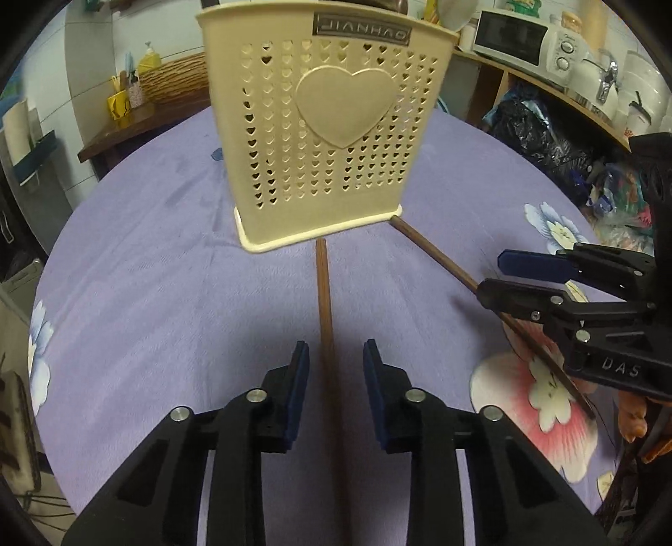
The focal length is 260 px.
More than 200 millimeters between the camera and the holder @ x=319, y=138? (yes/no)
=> no
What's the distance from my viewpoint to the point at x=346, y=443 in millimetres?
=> 108
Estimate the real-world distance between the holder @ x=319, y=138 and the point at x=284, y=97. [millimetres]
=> 33
